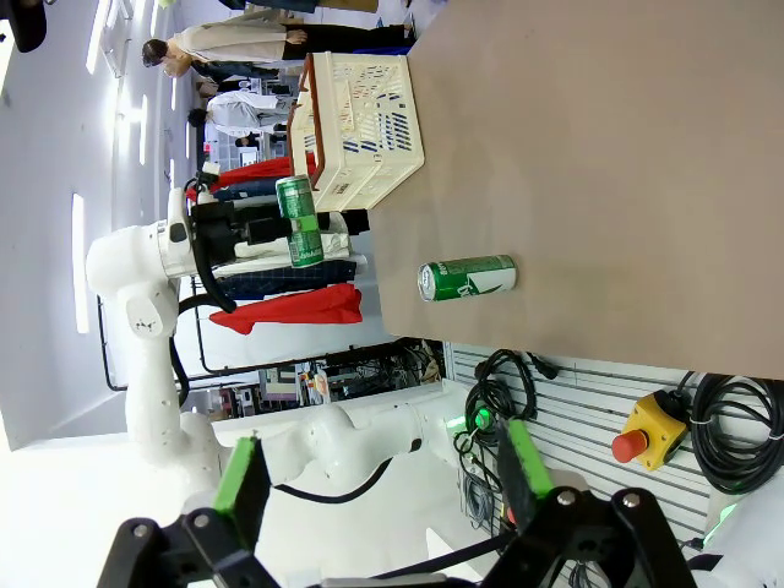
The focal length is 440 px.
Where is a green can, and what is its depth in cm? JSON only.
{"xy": [295, 196], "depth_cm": 60.0}
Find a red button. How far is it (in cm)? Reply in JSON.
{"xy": [630, 444], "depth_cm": 47.5}
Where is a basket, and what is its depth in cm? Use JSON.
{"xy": [352, 116], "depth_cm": 77.3}
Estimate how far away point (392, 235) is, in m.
1.05
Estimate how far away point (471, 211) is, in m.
0.69
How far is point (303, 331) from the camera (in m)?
2.65
